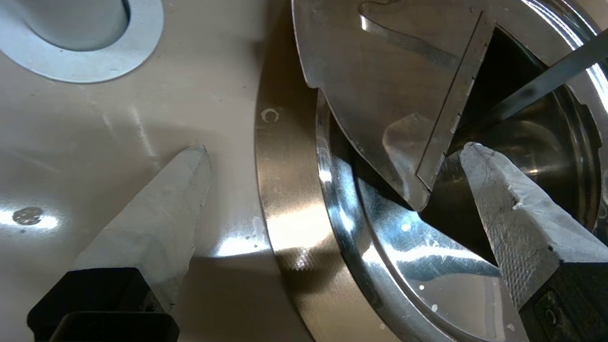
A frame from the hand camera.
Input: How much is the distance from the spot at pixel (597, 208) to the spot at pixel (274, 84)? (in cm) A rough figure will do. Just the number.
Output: 21
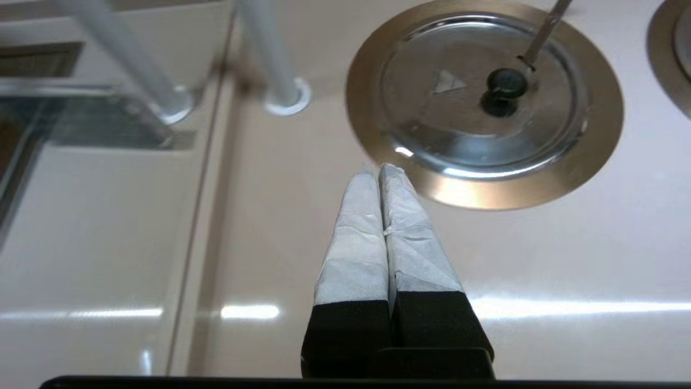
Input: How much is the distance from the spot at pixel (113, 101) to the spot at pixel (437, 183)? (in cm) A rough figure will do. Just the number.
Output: 33
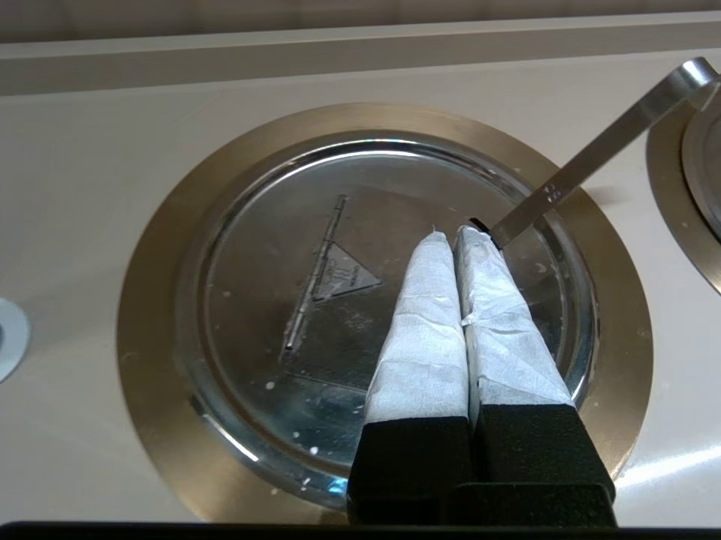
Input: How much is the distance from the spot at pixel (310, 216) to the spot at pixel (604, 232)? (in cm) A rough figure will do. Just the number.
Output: 19
